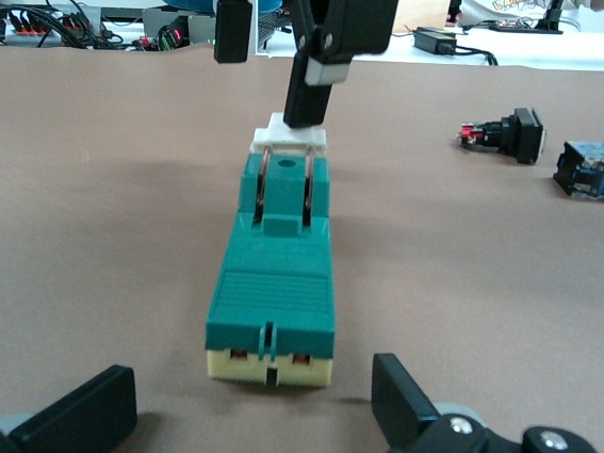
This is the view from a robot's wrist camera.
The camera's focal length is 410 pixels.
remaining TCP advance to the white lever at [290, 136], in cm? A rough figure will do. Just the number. 6
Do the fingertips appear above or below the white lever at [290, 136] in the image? below
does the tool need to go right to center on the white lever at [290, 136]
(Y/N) Y
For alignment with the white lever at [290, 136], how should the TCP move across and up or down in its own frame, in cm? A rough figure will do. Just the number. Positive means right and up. (2, 10)
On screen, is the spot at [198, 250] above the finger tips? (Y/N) Y
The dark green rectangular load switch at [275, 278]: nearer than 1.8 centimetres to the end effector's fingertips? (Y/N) N
